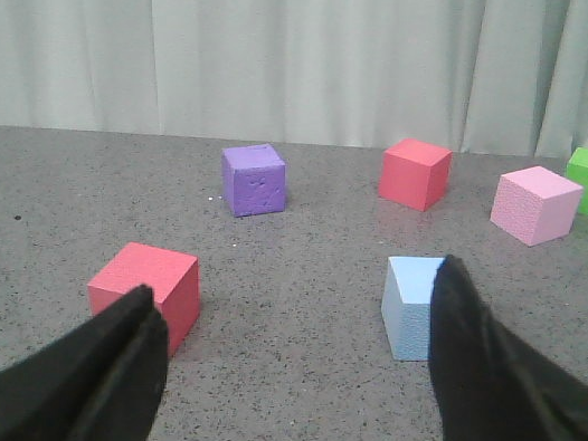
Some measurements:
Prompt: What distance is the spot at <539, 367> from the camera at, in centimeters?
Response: 8.0 cm

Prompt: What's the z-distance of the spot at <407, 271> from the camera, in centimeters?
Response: 44.2 cm

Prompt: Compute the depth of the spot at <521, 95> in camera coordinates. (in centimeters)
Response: 74.9 cm

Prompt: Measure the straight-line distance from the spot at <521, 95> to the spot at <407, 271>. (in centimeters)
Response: 43.7 cm

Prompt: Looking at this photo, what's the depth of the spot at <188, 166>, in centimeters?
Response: 72.5 cm

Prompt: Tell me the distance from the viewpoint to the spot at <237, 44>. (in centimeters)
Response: 74.3 cm

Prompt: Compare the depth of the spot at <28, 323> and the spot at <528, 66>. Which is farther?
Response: the spot at <528, 66>

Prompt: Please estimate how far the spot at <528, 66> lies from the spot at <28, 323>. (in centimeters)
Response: 66.4 cm

